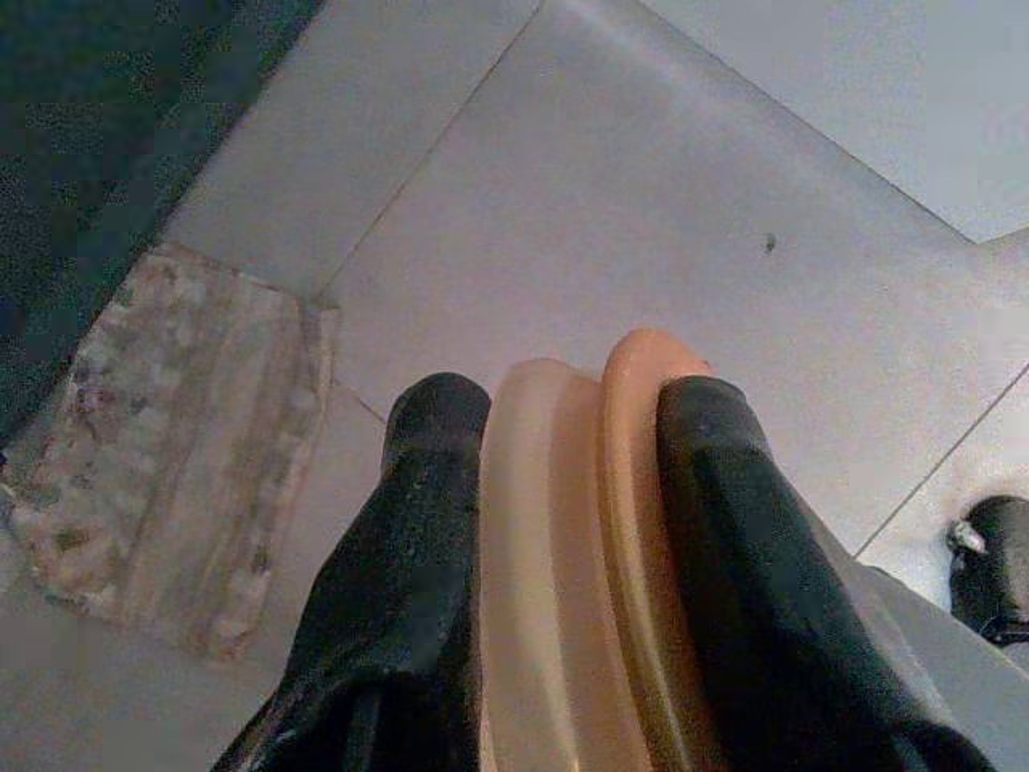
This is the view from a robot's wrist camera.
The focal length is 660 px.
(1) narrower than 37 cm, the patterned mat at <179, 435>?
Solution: yes
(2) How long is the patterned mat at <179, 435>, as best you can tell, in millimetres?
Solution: Roughly 409 mm at its longest.
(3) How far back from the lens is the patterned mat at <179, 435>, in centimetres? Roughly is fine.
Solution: I'd estimate 70 cm.
